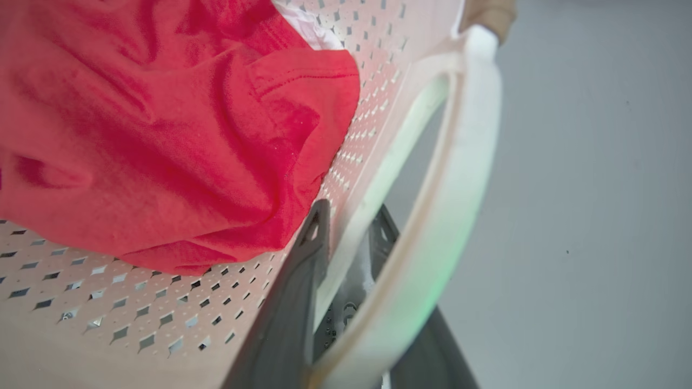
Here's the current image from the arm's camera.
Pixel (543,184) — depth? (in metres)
Somewhere near 0.399 metres.
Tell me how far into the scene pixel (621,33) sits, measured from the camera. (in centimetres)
Roughly 37.6 centimetres from the viewpoint.
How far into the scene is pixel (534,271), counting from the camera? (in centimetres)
About 39.8 centimetres from the camera.
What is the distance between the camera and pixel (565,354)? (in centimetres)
39.3 centimetres.
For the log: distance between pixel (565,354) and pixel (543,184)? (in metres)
About 0.264 metres, straight-line.
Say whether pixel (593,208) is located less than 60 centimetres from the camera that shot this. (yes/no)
Yes.
